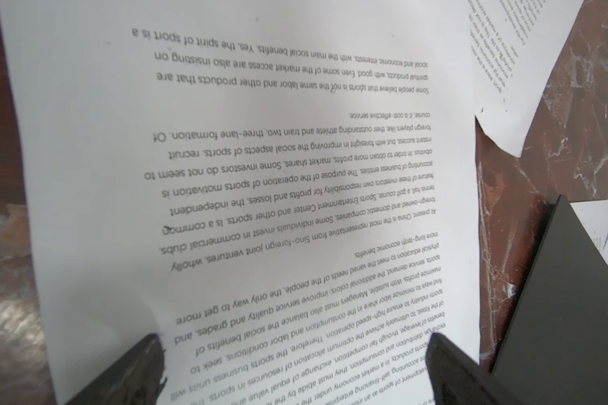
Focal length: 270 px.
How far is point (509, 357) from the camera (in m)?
0.187
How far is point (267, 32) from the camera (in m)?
0.111
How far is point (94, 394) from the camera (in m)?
0.067
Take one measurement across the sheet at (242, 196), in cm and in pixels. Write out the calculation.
True size ~ 21.5 cm
Opposite edges: (27, 198), (477, 194)
Size in pixels = sqrt((477 - 27)**2 + (198 - 194)**2) = 450 px
